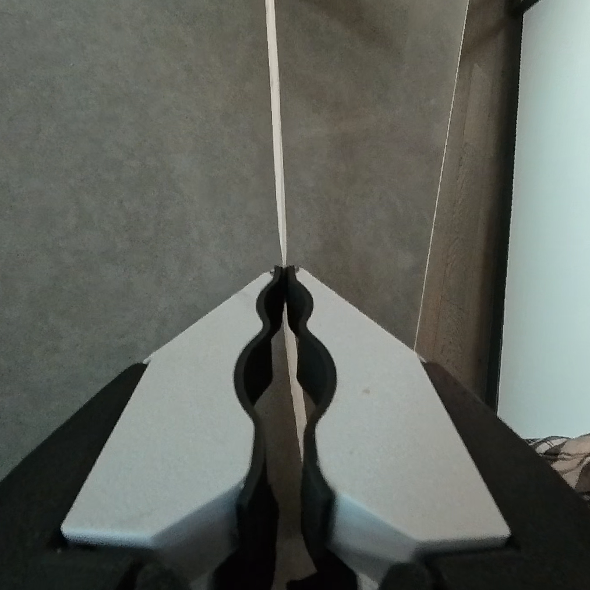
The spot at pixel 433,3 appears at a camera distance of twenty-nine centimetres.
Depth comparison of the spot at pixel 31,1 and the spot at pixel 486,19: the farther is the spot at pixel 486,19.
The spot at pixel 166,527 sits six centimetres from the camera.
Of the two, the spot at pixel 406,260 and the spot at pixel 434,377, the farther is the spot at pixel 406,260.
